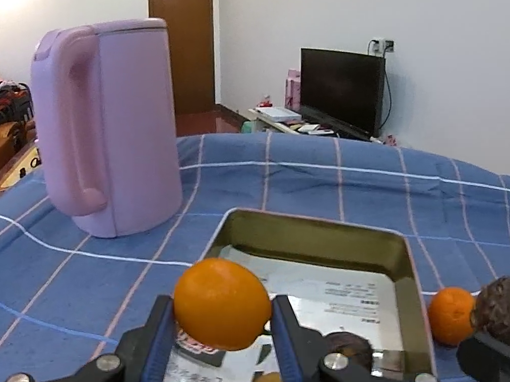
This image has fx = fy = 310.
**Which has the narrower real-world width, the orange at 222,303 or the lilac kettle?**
orange

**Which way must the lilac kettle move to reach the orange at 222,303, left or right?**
right

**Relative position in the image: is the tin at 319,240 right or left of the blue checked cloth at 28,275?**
right

